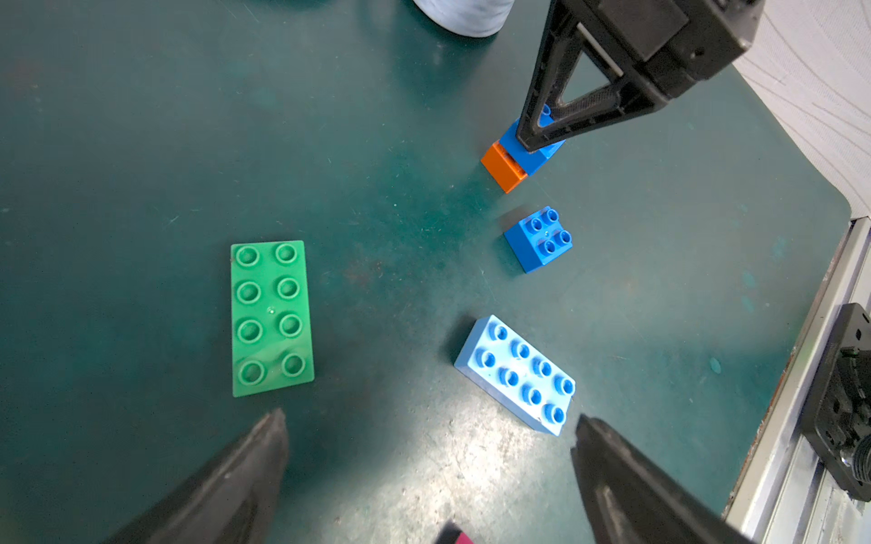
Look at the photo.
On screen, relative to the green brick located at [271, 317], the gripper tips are lower.
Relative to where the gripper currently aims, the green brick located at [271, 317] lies 7.3 centimetres to the left and 0.5 centimetres up.
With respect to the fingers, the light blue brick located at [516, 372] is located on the right.
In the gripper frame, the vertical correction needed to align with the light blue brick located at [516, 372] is 3.4 centimetres down.
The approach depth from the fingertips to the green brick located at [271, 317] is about 5.2 centimetres.
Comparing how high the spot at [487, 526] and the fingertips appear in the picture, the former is lower.
